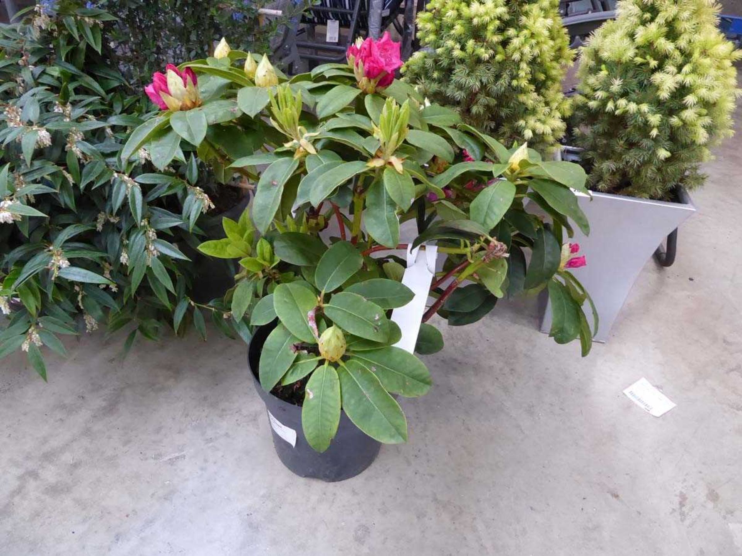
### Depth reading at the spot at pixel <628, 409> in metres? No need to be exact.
Around 1.5m.

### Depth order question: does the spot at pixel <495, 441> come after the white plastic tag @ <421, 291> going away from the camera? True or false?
True

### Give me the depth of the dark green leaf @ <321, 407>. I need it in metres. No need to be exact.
1.0m.

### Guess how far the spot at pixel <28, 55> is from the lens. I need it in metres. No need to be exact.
It's about 1.4m away.

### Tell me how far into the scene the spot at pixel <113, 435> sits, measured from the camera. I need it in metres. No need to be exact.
It's roughly 1.4m from the lens.

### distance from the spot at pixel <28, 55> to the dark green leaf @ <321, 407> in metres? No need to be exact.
Roughly 1.0m in a straight line.

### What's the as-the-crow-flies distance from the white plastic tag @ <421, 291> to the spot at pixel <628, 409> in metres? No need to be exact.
Looks like 0.8m.

